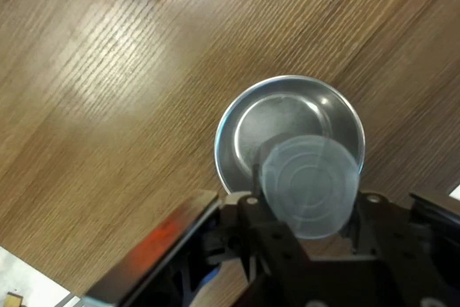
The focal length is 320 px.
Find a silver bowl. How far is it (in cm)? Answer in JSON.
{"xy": [274, 118], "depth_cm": 29.3}
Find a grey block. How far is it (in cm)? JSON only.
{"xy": [311, 179], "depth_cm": 13.4}
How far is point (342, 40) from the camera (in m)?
0.28
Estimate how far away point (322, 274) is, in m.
0.09
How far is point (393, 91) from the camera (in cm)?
29.2
